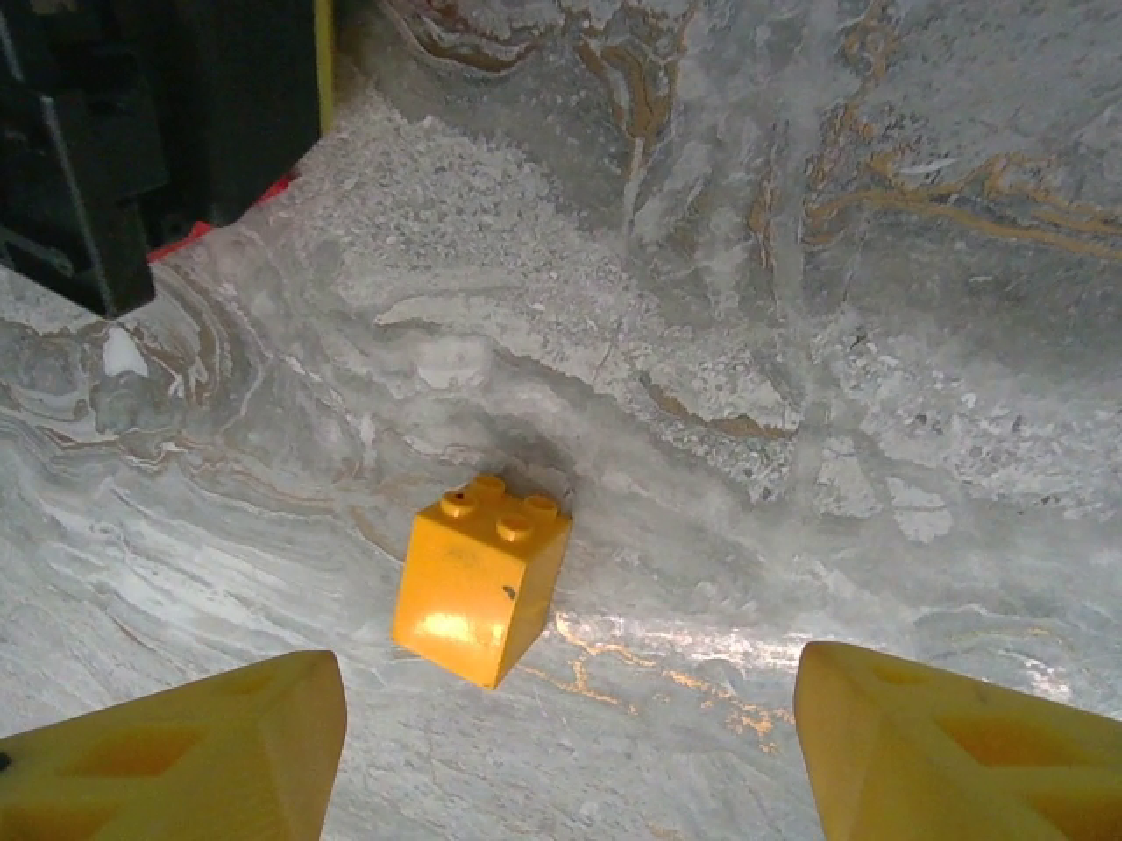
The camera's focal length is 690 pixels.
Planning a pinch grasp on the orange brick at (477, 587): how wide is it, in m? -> 0.041
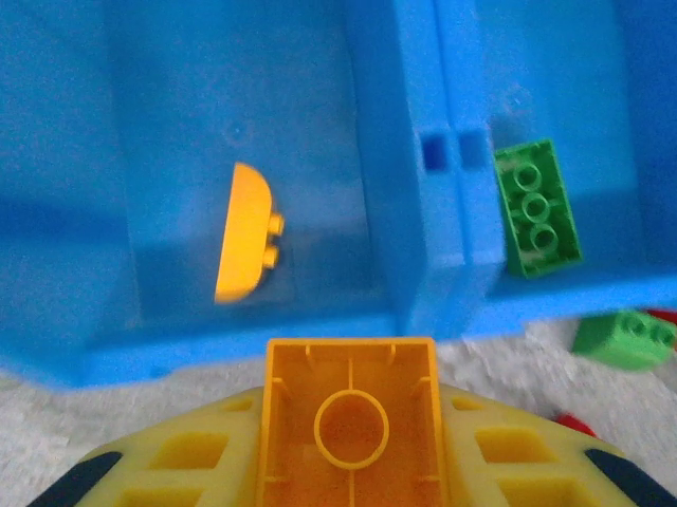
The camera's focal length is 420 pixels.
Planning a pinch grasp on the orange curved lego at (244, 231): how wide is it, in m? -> 0.021
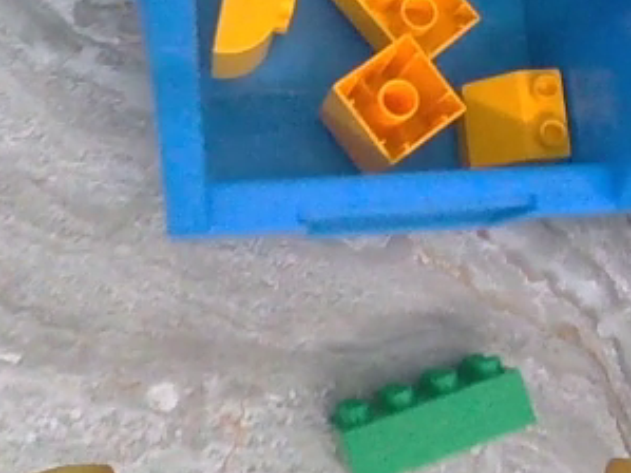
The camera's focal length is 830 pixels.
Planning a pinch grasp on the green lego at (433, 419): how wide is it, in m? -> 0.028
